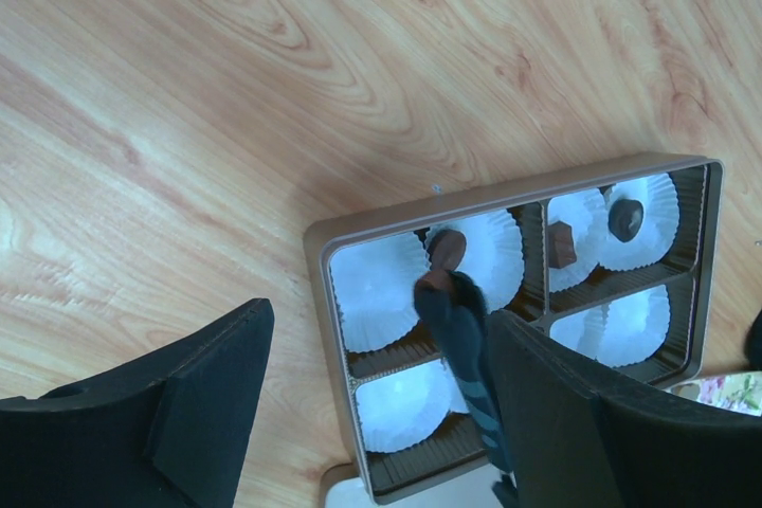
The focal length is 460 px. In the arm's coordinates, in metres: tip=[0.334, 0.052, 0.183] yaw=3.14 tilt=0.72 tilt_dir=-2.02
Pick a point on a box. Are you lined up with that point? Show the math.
Box: at (318, 243)
Spot straight below the gripper: (290, 229)
Offset right in the picture ≈ 0.011 m
Offset up in the picture ≈ -0.004 m
Picture right, in the arm's axes = (cos(yaw), sin(yaw)) = (cos(3.14), sin(3.14)) = (-1.000, 0.002)
Picture up, in the arm's axes = (-sin(yaw), cos(yaw)) = (-0.002, -1.000)
Move = offset right · picture right + offset up · picture up = 0.011 · (-1.000, 0.002) + (-0.004) · (-0.002, -1.000) = (-0.011, 0.004) m
Goal = tip + move = (0.334, 0.052) + (-0.011, 0.004) = (0.323, 0.056) m
Length of the move = √((-0.011)² + 0.004²) = 0.012 m
Lined up (within 0.02 m)? 0.012 < 0.02, so yes
